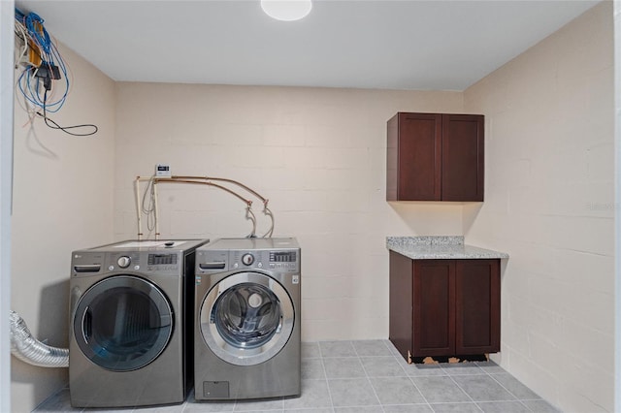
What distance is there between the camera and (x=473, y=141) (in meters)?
2.82

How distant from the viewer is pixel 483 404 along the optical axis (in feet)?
6.84

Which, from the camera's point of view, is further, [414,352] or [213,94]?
[213,94]

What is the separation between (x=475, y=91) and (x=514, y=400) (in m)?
2.48

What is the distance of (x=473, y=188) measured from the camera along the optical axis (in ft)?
9.26

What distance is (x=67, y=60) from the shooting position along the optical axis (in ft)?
7.72

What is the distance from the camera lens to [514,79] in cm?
248

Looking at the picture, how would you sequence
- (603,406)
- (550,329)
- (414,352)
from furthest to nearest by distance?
1. (414,352)
2. (550,329)
3. (603,406)

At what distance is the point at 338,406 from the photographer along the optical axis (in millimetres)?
2062

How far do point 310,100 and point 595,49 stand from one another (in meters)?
2.04

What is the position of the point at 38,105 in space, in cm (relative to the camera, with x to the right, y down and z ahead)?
(-173, -64, 208)

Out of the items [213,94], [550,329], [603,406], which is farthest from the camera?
[213,94]

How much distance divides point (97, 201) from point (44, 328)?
1046 mm

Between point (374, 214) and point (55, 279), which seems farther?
point (374, 214)

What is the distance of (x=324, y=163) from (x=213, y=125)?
1.09 metres

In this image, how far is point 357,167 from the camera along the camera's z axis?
3.14 meters

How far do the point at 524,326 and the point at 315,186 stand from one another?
1967 millimetres

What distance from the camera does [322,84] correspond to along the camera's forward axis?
3047 millimetres

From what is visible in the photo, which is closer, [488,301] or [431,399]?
[431,399]

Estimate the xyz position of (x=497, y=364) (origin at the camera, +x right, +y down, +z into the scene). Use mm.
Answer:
(1488, 1256, 2607)

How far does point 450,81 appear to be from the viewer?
118 inches

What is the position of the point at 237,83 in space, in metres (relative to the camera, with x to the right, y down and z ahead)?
(-0.68, -1.14, 3.04)

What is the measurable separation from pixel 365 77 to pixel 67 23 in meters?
2.17
